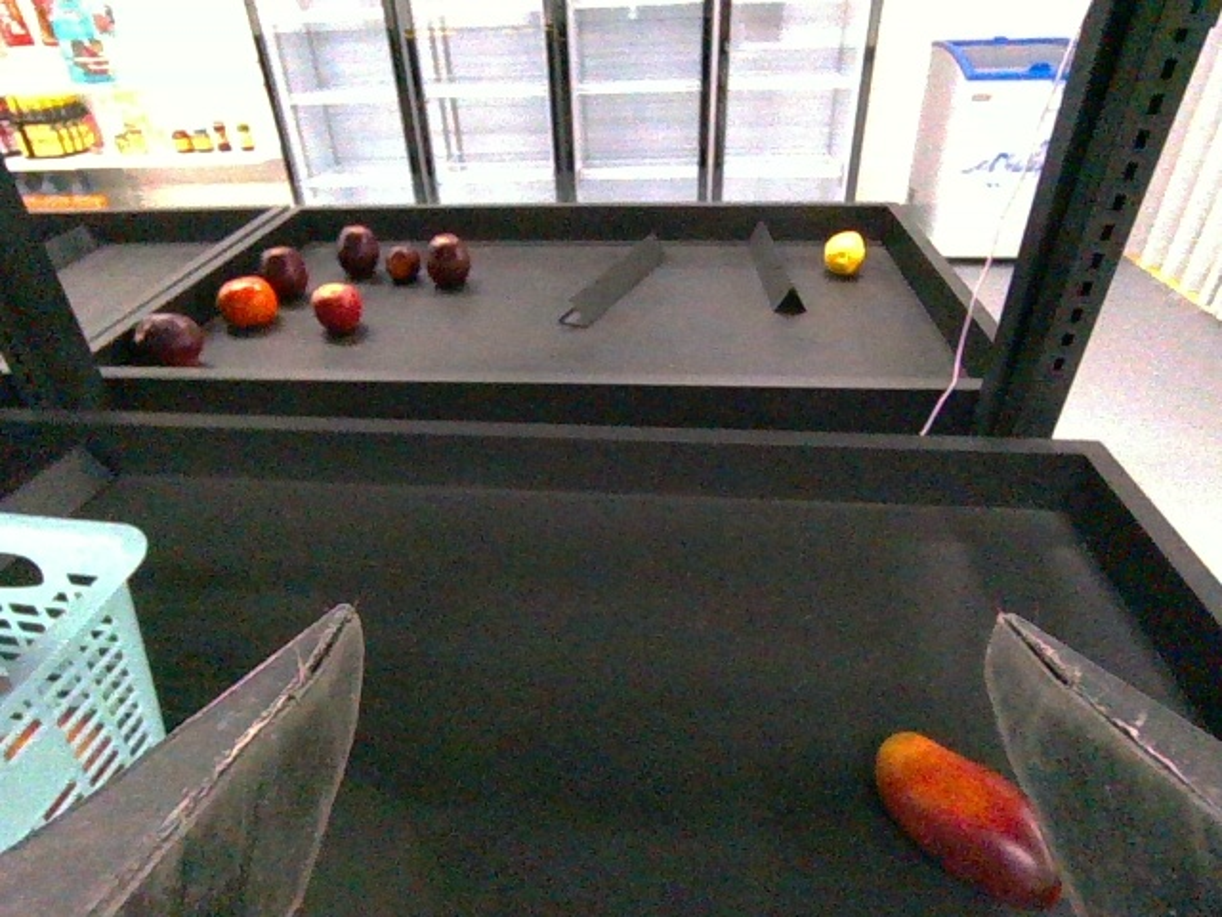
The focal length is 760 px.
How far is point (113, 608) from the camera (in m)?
0.450
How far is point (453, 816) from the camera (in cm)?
51.5
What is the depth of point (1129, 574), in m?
0.667
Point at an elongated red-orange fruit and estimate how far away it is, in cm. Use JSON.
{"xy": [957, 807], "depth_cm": 47.0}
